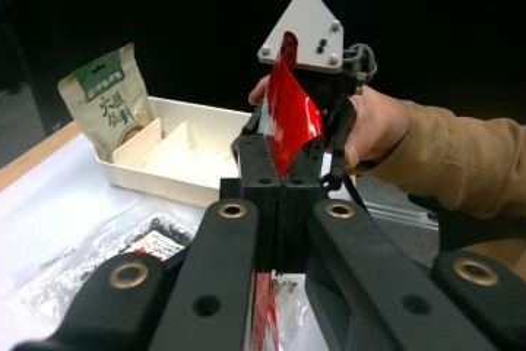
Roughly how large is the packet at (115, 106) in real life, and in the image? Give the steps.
True size ≈ 12.3 cm
Endpoints: (92, 62), (132, 137)
Size in pixels = √((132 − 92)² + (137 − 62)²) = 85 px
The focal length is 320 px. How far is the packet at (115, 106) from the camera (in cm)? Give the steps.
Distance from the camera = focal length × true size / size in pixels = 320 × 12.3 / 85 = 46.3 cm
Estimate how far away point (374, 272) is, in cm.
5.8
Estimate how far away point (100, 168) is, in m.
0.522
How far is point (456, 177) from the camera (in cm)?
34.7
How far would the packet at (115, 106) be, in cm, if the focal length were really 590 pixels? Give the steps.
Distance from the camera = focal length × true size / size in pixels = 590 × 12.3 / 85 = 85.4 cm
